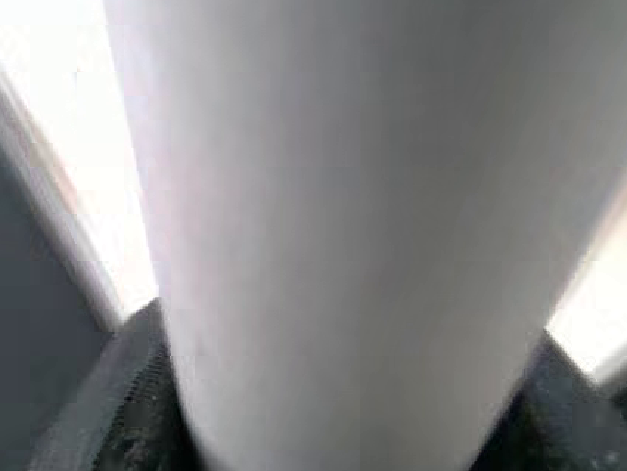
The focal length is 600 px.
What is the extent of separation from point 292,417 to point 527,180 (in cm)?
2.8

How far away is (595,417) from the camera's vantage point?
6.5 cm

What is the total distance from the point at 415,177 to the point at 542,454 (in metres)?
0.034

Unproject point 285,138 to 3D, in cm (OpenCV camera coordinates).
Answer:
(-0.2, -0.7, 4.4)

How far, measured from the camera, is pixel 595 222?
0.181ft

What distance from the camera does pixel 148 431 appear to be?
0.198 feet

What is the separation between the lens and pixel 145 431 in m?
0.060

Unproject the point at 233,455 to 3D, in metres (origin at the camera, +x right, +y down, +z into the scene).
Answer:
(-0.008, 0.023, 0.061)

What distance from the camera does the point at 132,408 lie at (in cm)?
6.2

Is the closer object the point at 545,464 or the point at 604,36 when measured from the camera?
the point at 604,36

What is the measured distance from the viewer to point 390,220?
48 millimetres

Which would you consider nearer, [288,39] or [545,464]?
[288,39]

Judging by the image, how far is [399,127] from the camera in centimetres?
4.3

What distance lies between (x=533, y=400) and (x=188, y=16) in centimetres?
5.1

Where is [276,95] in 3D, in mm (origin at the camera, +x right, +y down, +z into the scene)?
(-3, -10, 42)

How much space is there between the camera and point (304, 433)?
5.5 cm

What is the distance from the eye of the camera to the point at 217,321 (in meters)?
0.052

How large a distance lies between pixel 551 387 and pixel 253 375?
0.034 meters

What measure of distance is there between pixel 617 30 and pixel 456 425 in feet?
0.120
